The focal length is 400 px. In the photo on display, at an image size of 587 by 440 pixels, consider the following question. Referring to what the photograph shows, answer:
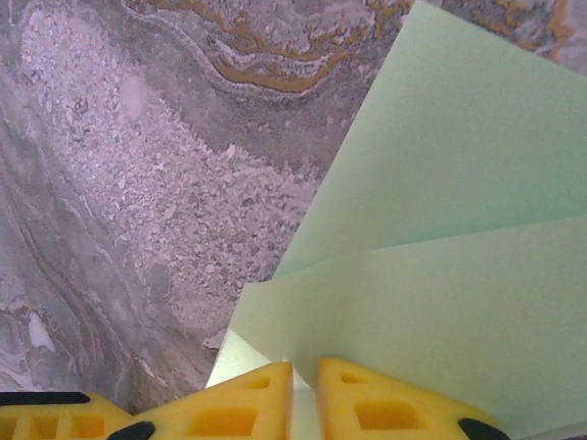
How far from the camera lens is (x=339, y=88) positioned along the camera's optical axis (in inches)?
3.14

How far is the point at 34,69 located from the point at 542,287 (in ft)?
0.547

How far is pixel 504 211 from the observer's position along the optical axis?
6.2cm

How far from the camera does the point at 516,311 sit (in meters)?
0.062

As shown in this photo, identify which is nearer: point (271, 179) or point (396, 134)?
point (396, 134)

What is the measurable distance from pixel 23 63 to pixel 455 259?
6.34 inches

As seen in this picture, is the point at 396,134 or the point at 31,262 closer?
the point at 396,134

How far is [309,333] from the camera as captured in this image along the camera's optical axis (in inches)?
3.51

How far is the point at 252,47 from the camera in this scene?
90 mm

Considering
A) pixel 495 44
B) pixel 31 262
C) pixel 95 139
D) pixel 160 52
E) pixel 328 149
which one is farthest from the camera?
pixel 31 262

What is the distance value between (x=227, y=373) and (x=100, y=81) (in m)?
0.095

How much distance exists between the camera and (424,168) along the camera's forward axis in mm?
69

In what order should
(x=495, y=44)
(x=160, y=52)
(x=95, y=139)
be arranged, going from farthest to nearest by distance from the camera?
(x=95, y=139) → (x=160, y=52) → (x=495, y=44)

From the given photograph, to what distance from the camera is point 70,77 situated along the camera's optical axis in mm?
131

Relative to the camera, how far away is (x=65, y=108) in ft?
0.447

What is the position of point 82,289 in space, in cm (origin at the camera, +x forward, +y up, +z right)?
(15.1, -2.6, -7.9)

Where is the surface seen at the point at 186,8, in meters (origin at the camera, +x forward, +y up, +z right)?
(0.099, 0.052, -0.026)

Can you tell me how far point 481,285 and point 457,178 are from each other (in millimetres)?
18

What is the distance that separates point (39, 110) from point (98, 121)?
1.45 inches

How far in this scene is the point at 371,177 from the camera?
0.076m

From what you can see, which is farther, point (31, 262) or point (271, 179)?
point (31, 262)

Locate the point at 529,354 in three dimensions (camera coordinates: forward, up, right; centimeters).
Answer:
(6.2, -2.2, 3.8)

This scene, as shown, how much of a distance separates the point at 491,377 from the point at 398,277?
0.023m
